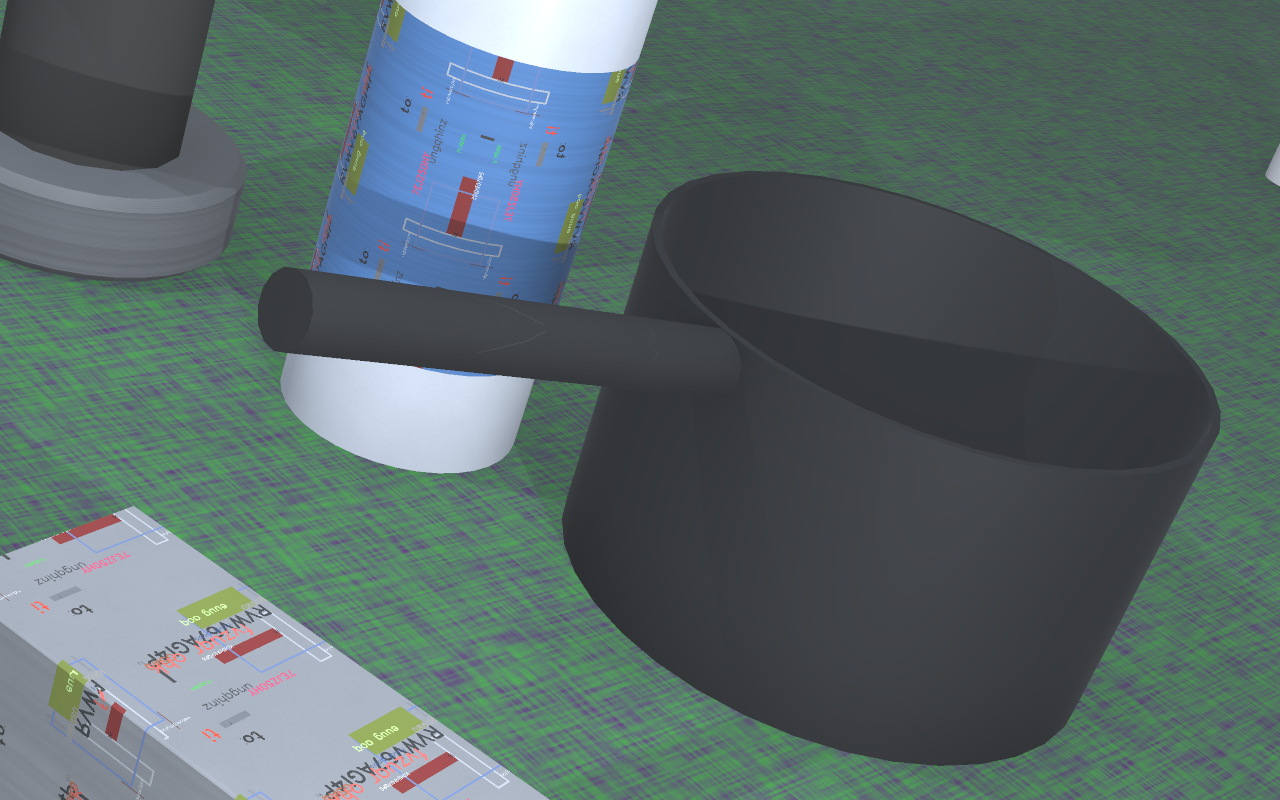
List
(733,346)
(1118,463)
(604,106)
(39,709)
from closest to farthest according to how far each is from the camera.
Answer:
(39,709) → (733,346) → (604,106) → (1118,463)

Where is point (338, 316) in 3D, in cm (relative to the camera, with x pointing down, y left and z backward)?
(-2.1, 7.6, -57.0)

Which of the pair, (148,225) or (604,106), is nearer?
(604,106)

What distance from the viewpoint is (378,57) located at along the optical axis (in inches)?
29.49

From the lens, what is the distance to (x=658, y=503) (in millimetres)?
723

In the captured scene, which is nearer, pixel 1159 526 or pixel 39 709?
pixel 39 709

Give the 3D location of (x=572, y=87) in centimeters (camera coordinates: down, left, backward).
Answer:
(-10.1, 2.2, -73.4)

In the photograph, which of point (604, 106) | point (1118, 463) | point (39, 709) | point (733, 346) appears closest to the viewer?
point (39, 709)

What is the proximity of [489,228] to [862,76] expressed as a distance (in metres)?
0.646

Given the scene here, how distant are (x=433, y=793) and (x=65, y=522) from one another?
0.255 meters

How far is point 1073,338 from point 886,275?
0.243ft

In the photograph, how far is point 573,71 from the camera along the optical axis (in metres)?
0.731

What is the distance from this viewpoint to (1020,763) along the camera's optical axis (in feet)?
2.456

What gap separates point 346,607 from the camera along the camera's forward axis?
0.708 metres

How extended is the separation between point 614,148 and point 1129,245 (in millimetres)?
303

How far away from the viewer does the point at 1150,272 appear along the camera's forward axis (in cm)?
120.8

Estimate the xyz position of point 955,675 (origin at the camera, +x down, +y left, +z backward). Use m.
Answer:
(0.086, -0.099, -0.712)

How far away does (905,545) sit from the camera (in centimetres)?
68.6

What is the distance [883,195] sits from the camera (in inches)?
33.19

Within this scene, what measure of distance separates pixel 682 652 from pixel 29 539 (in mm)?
206

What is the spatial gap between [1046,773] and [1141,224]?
589mm

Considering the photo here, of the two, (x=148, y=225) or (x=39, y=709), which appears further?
(x=148, y=225)

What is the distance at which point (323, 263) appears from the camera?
0.783m
